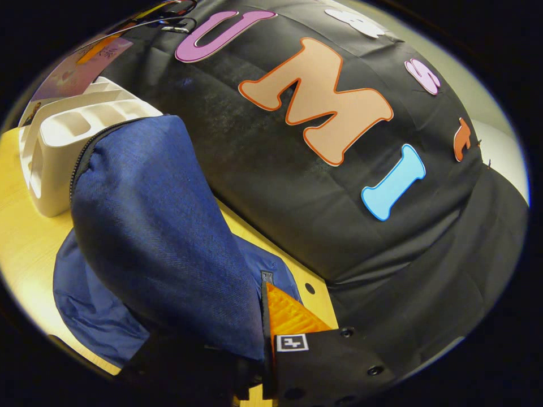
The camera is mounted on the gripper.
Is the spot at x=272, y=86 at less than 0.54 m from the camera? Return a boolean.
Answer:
True
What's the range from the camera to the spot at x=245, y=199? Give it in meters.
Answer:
I'd estimate 0.544 m.
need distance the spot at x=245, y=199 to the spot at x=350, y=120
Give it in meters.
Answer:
Close to 0.404 m.
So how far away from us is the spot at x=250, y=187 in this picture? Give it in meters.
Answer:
Roughly 0.525 m.
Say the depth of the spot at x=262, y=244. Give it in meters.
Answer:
0.565 m.
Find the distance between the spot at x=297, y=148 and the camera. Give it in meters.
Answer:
Its depth is about 0.467 m.
